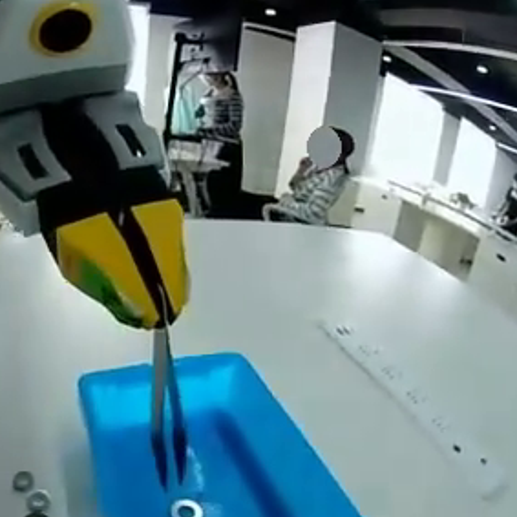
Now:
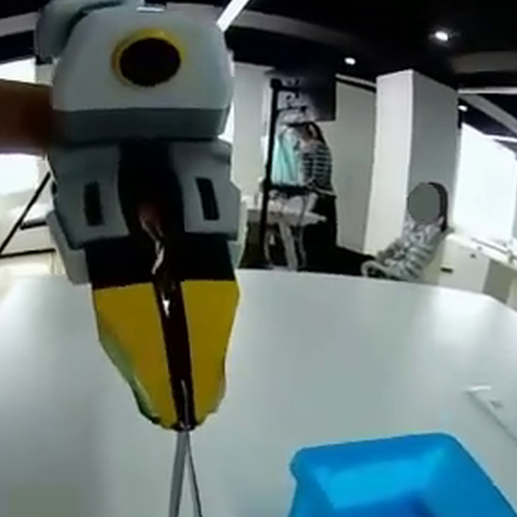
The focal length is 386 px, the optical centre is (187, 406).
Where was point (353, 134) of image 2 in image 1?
[268, 82]
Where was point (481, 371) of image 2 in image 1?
[340, 303]
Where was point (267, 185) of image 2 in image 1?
[167, 135]
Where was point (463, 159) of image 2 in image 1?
[383, 107]
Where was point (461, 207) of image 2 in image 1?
[378, 152]
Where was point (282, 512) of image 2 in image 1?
hidden
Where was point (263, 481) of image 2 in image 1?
hidden
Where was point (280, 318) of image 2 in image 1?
hidden
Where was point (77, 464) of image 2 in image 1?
out of view
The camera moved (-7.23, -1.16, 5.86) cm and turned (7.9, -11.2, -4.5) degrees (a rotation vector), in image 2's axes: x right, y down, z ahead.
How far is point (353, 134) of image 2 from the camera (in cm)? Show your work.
In image 1: (268, 82)
Lens distortion: too large to triangulate
Estimated depth ≈ 313.5 cm
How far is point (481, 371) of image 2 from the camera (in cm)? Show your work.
In image 1: (340, 303)
Lens distortion: too large to triangulate
Estimated depth ≈ 40.3 cm
